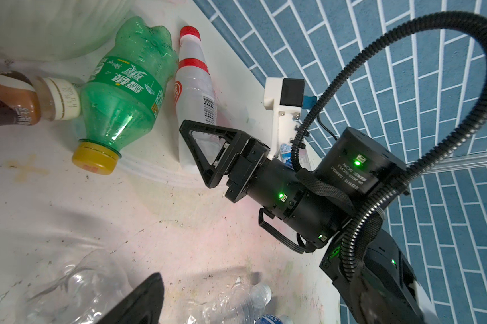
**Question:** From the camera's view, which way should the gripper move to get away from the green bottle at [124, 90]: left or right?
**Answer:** right

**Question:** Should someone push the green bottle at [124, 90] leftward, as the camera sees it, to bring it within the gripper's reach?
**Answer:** no

